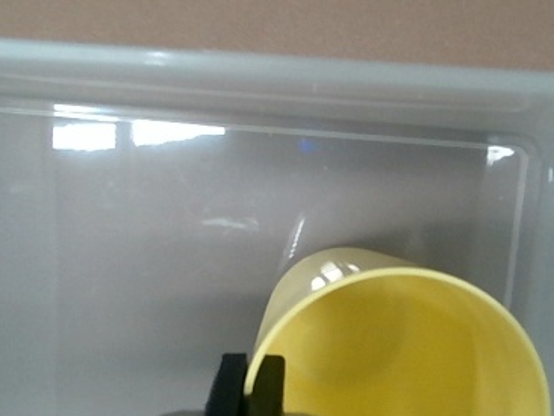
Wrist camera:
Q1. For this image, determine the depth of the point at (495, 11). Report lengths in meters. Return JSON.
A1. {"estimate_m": 0.208}

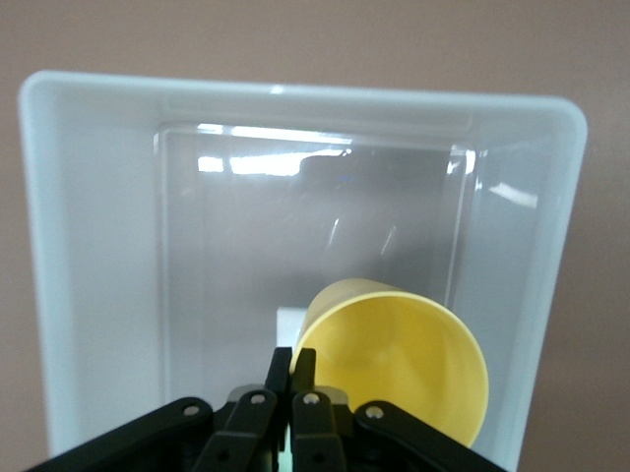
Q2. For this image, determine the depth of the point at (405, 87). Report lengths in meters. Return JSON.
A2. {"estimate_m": 0.249}

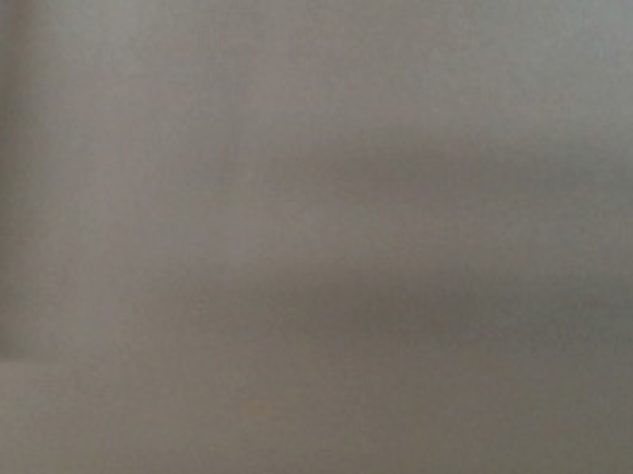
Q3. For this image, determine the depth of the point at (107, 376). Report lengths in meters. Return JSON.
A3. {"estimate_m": 0.573}

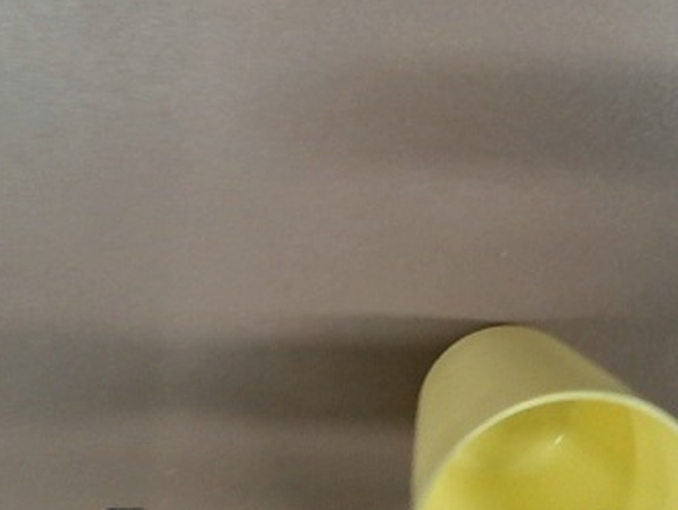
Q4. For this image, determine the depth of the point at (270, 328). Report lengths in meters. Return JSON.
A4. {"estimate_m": 0.257}

